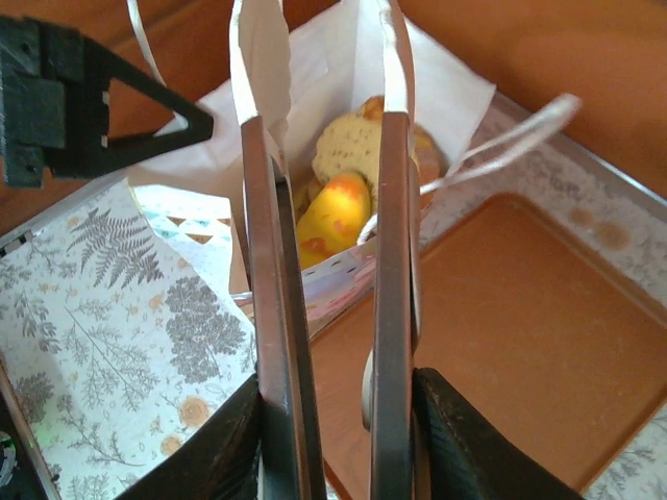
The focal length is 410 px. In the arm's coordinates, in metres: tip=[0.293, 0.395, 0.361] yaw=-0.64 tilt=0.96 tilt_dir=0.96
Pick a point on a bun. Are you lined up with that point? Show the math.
Bun: pixel (352, 146)
Spot straight below the gripper: (361, 449)
Offset right in the image ≈ 0.004 m
Offset up in the image ≈ 0.217 m
Image right, in the arm's axes = (cos(yaw), sin(yaw)) = (cos(-0.64), sin(-0.64)) = (0.802, -0.597)
Image up, in the arm's axes = (-sin(yaw), cos(yaw)) = (0.597, 0.802)
Move = offset right × image right + offset up × image up = 0.004 × (0.802, -0.597) + 0.217 × (0.597, 0.802) = (0.133, 0.172) m
New position = tip + move = (0.293, 0.395) + (0.133, 0.172) = (0.426, 0.567) m
Distance to move = √(0.133² + 0.172²) = 0.217 m
Lined up (within 0.02 m)? 0.217 ≥ 0.02, so no
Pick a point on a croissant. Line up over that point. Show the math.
Croissant: pixel (336, 214)
Spot straight below the gripper: (361, 449)
Offset right in the image ≈ -0.011 m
Offset up in the image ≈ 0.160 m
Image right, in the arm's axes = (cos(yaw), sin(yaw)) = (cos(-0.64), sin(-0.64)) = (0.802, -0.597)
Image up, in the arm's axes = (-sin(yaw), cos(yaw)) = (0.597, 0.802)
Move = offset right × image right + offset up × image up = -0.011 × (0.802, -0.597) + 0.160 × (0.597, 0.802) = (0.087, 0.135) m
New position = tip + move = (0.293, 0.395) + (0.087, 0.135) = (0.380, 0.530) m
Distance to move = √(0.087² + 0.135²) = 0.161 m
Lined up before moving (within 0.02 m)? 0.161 ≥ 0.02, so no
